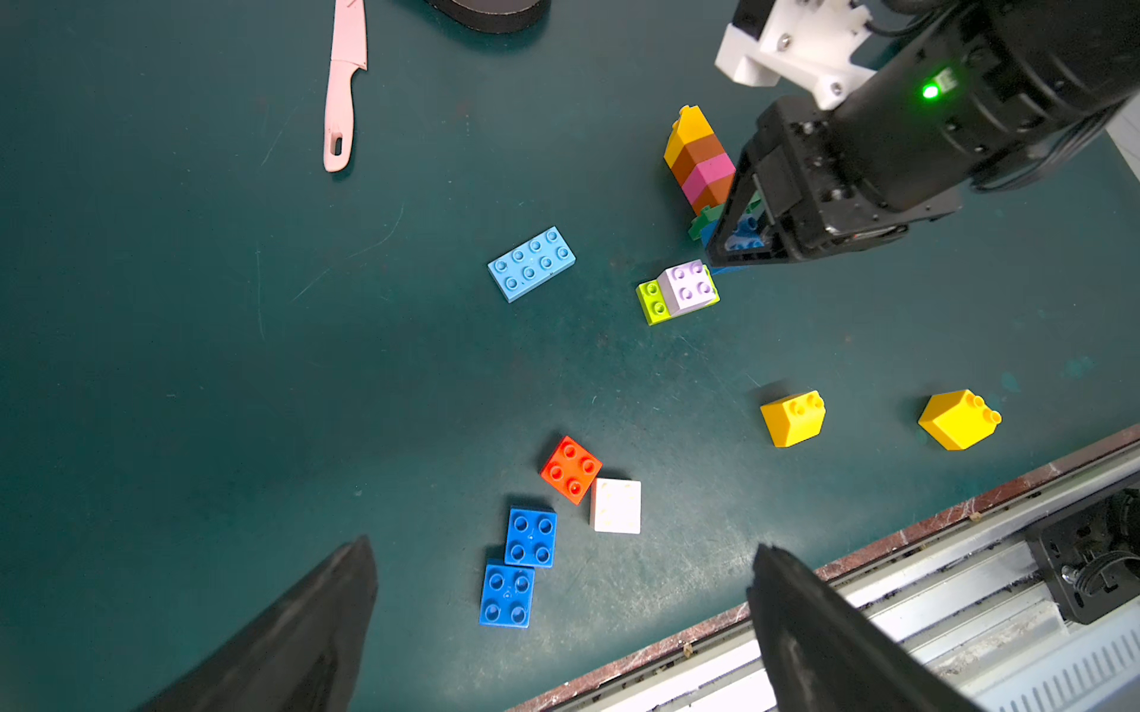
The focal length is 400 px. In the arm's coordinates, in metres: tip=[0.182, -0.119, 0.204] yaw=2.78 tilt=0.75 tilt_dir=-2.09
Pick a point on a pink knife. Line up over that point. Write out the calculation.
Pink knife: at (345, 93)
Going straight down, the gripper lands at: (526, 500)
Gap right in the picture ≈ -0.155 m
Gap up in the picture ≈ 0.303 m
Picture right, in the arm's axes = (cos(yaw), sin(yaw)) = (cos(2.78), sin(2.78)) = (-0.935, 0.354)
Picture up, in the arm's axes = (-sin(yaw), cos(yaw)) = (-0.354, -0.935)
Move = gap right * picture right + gap up * picture up = -0.155 * (-0.935, 0.354) + 0.303 * (-0.354, -0.935) = (0.038, -0.338) m
New position = tip + move = (0.182, -0.119) + (0.038, -0.338) = (0.220, -0.457) m
Distance to move = sqrt(0.038^2 + (-0.338)^2) = 0.340 m
Already lined up (within 0.02 m)? 0.340 >= 0.02, so no
